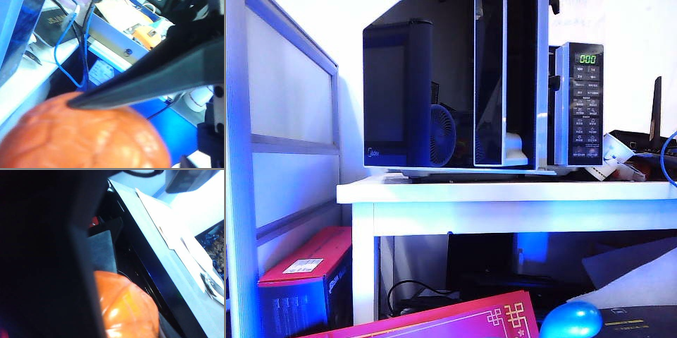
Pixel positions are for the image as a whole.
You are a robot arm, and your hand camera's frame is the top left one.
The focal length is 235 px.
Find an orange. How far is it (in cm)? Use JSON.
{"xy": [78, 143], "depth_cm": 7.7}
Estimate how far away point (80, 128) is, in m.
0.081
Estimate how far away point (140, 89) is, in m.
0.095
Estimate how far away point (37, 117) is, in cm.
8.7
